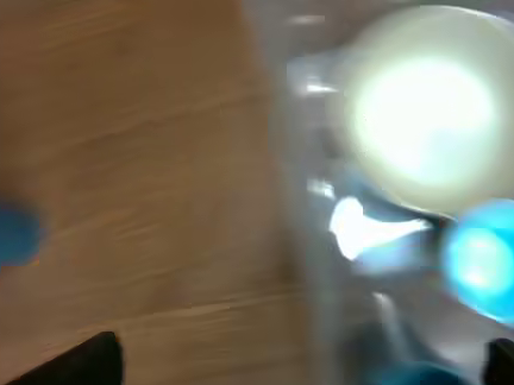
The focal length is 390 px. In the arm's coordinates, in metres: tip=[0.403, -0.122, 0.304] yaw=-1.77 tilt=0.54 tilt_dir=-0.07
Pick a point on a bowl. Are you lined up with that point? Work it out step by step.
Bowl: at (437, 108)
Going straight down, the gripper lands at: (329, 270)
Offset right in the image ≈ 0.103 m
Offset up in the image ≈ 0.156 m
Image right, in the arm's axes = (cos(yaw), sin(yaw)) = (cos(-1.77), sin(-1.77)) = (-0.198, -0.980)
Image up, in the arm's axes = (-sin(yaw), cos(yaw)) = (0.980, -0.198)
Move = offset right × image right + offset up × image up = 0.103 × (-0.198, -0.980) + 0.156 × (0.980, -0.198) = (0.132, -0.132) m
Target = tip + move = (0.403, -0.122) + (0.132, -0.132) = (0.535, -0.254) m
Length of the move = √(0.132² + (-0.132)²) = 0.187 m
Lined up (within 0.02 m)? 0.187 ≥ 0.02, so no
